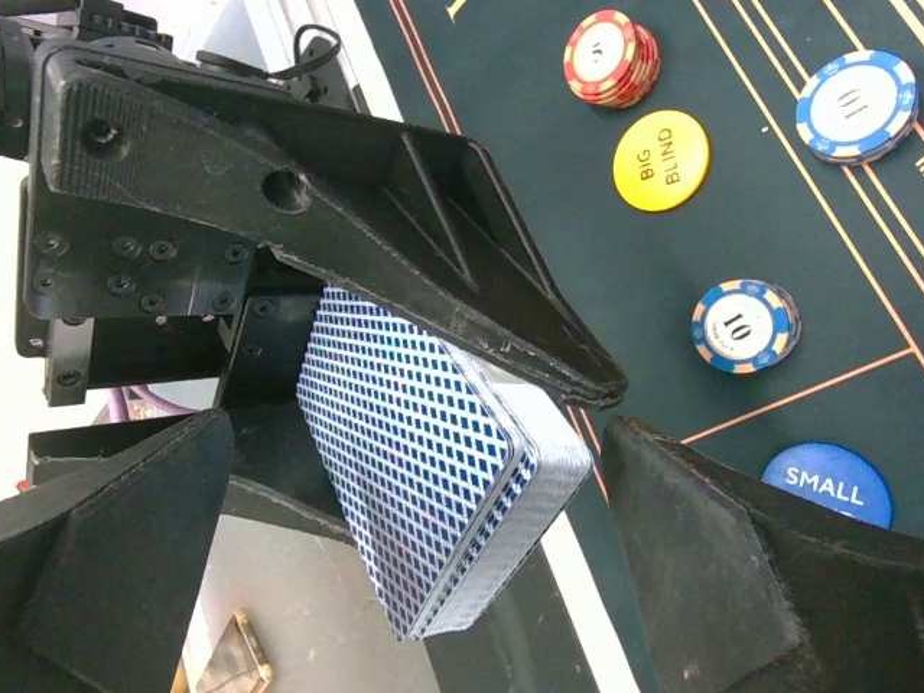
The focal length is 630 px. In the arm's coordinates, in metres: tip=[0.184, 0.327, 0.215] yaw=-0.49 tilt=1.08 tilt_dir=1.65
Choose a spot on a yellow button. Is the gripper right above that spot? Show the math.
Yellow button: pixel (660, 165)
Going straight down, the gripper lands at: (415, 422)
Offset right in the picture ~ -0.033 m (measured in the arm's xy plane; from this camera angle, the point appears right of the landing spot)
Offset up in the picture ~ 0.102 m
Picture right, in the arm's axes = (cos(yaw), sin(yaw)) = (cos(-0.49), sin(-0.49)) = (0.882, -0.471)
Picture up, in the arm's axes = (-sin(yaw), cos(yaw)) = (0.471, 0.882)
Move = offset right * picture right + offset up * picture up = -0.033 * (0.882, -0.471) + 0.102 * (0.471, 0.882) = (0.019, 0.106) m
New position = tip + move = (0.184, 0.327) + (0.019, 0.106) = (0.203, 0.433) m
Distance to move = sqrt(0.019**2 + 0.106**2) = 0.108 m
Lined up (within 0.02 m)? 0.108 >= 0.02, so no
